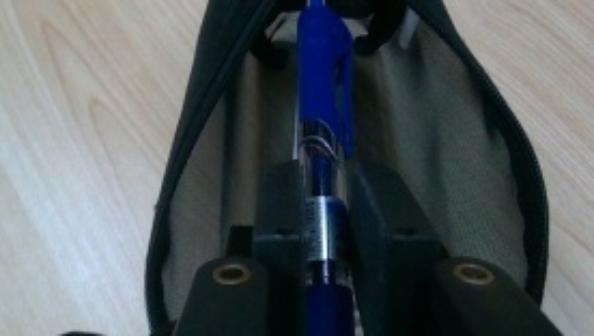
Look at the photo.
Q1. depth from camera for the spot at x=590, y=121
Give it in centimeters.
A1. about 19.7 cm

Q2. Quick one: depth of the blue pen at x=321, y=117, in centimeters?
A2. about 12.8 cm

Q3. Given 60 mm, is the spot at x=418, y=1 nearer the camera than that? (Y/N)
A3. N

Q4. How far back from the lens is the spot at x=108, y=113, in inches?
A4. about 7.9 in

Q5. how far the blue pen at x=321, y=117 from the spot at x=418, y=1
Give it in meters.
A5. about 0.042 m

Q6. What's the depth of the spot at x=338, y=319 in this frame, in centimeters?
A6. about 8.8 cm

